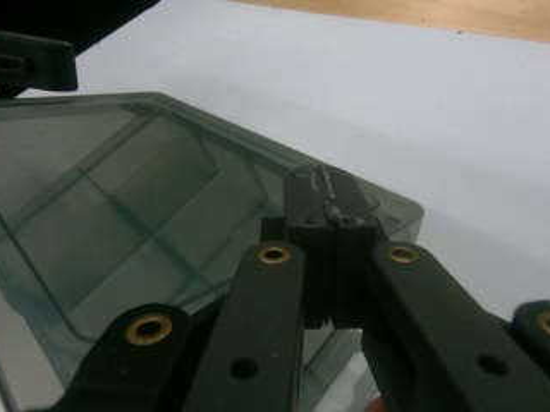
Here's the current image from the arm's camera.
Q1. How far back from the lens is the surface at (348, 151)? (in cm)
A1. About 23.2 cm.

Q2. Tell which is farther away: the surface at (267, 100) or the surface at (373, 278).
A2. The surface at (267, 100).

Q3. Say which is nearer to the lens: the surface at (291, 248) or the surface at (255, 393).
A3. The surface at (255, 393).

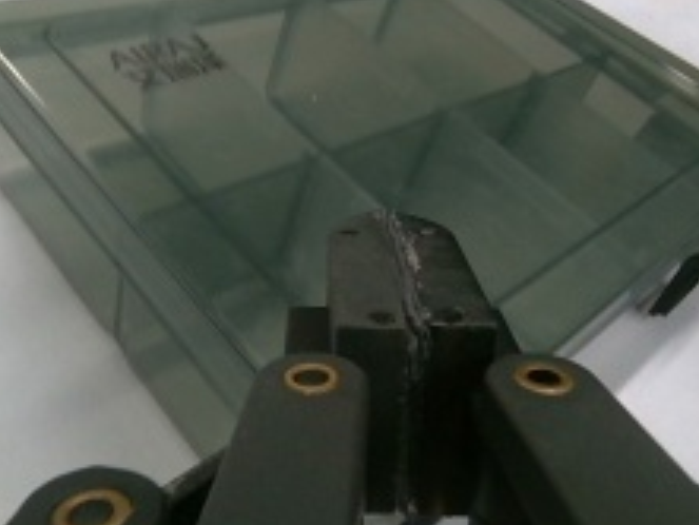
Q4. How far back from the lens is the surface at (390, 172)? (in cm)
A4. About 18.1 cm.

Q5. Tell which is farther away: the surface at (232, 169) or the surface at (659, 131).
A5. The surface at (659, 131).

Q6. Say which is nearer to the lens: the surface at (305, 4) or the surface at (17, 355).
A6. The surface at (17, 355).

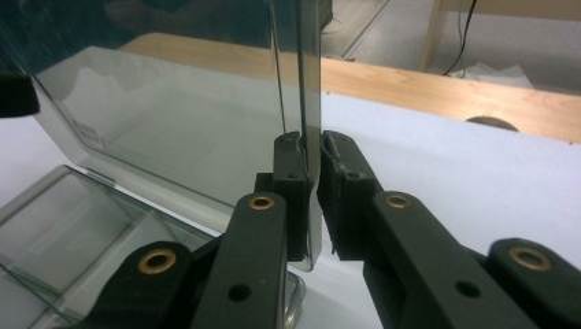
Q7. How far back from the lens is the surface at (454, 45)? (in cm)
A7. About 154.9 cm.

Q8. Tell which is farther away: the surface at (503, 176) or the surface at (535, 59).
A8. The surface at (535, 59).

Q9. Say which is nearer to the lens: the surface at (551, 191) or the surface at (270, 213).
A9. The surface at (270, 213).

